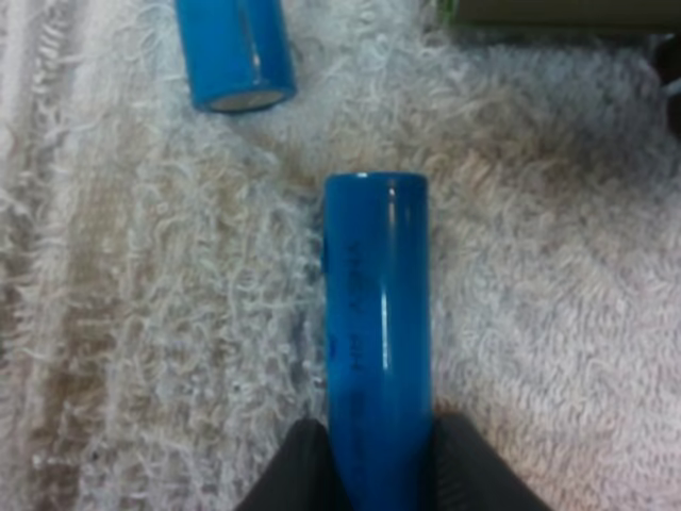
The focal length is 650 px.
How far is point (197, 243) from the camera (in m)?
0.119
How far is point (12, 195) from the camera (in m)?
0.117
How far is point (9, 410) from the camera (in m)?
0.119
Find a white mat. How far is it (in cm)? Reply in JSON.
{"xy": [553, 318], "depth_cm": 12.1}
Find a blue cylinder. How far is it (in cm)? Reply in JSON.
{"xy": [378, 342], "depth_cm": 9.0}
